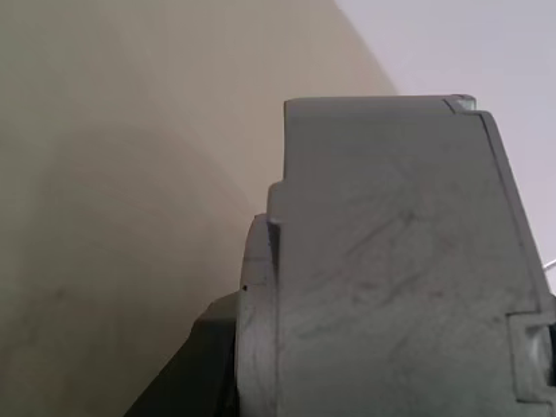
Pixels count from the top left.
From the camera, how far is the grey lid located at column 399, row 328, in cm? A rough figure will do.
6 centimetres
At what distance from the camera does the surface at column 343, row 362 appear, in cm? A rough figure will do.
6 centimetres
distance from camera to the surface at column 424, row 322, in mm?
62 millimetres
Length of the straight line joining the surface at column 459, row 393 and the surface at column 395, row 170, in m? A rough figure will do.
0.03 metres
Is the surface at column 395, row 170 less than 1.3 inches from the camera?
nope
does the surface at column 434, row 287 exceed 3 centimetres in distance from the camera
yep
